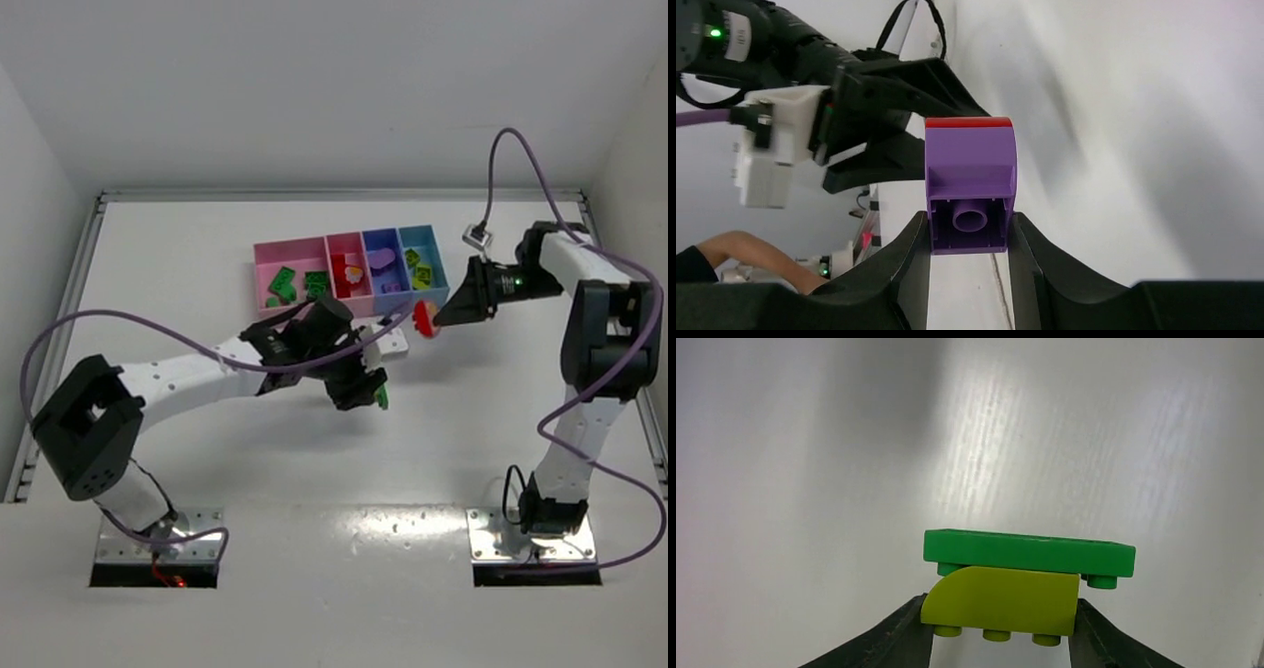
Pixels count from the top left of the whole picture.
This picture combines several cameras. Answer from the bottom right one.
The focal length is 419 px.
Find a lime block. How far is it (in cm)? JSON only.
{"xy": [1002, 601], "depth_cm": 12.4}
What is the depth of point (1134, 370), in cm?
24.1
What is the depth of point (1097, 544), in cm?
12.5
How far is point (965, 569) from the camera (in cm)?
12.4
